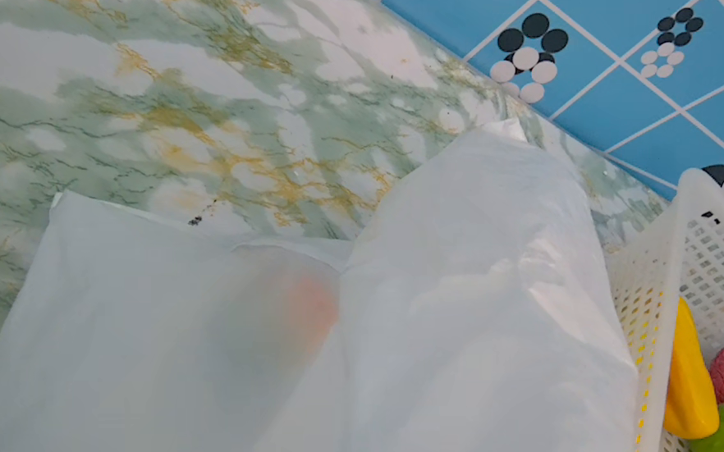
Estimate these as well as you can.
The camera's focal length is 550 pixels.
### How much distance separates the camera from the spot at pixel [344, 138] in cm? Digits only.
41.3

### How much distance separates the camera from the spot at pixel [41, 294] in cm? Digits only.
27.0

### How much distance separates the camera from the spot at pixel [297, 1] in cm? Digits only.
44.4

